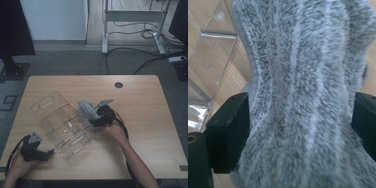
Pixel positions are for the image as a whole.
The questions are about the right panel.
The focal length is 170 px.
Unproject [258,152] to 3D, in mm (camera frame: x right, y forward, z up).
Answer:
(-12, 87, -30)

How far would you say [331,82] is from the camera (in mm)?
91

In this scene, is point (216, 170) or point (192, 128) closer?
point (216, 170)

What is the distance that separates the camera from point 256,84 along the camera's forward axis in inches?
4.65

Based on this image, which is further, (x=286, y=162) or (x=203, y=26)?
(x=203, y=26)

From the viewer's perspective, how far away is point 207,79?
163mm

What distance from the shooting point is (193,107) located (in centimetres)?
15.1

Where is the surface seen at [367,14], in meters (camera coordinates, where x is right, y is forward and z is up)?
(0.048, 0.094, 0.045)

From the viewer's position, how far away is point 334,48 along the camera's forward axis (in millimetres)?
98

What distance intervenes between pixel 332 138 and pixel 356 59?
5.2cm

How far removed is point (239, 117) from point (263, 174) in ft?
0.103

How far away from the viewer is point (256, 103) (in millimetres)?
113

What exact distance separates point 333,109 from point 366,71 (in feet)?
0.275

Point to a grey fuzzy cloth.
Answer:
(305, 78)

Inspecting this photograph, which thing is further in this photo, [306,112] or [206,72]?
[206,72]

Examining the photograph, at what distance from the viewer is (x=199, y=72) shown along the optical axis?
0.168 m

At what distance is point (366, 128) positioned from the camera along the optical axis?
0.256ft

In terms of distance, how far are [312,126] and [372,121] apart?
29 mm
